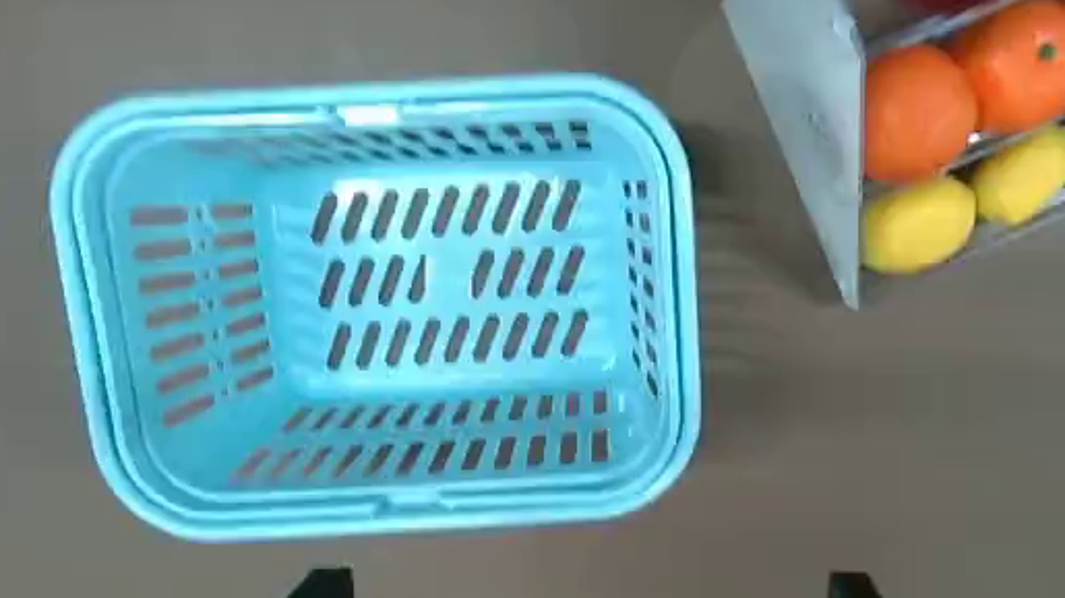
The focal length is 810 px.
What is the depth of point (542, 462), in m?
0.471
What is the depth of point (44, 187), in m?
0.569
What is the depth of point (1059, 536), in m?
0.644
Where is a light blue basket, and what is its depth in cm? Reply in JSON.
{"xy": [371, 307], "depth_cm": 59.2}
